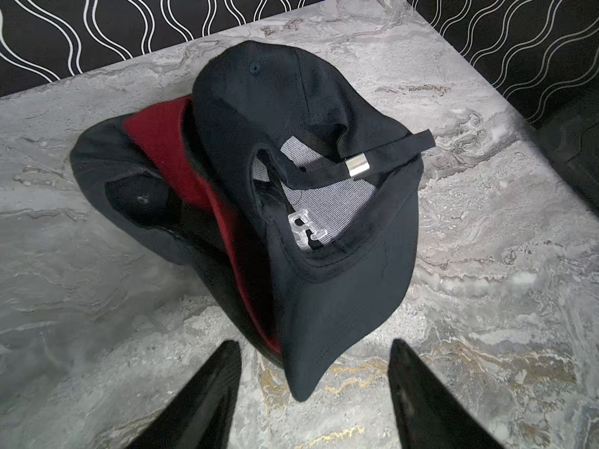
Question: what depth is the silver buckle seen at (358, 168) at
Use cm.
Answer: Its depth is about 21.8 cm.

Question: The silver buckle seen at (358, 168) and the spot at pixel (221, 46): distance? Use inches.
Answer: Approximately 10.2 in.

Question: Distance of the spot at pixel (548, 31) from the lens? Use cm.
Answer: I'd estimate 32.5 cm.

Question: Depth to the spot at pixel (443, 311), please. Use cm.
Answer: It's about 24.7 cm away.

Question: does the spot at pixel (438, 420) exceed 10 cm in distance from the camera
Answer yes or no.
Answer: no

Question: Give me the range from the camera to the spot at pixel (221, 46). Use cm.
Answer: Roughly 33.0 cm.

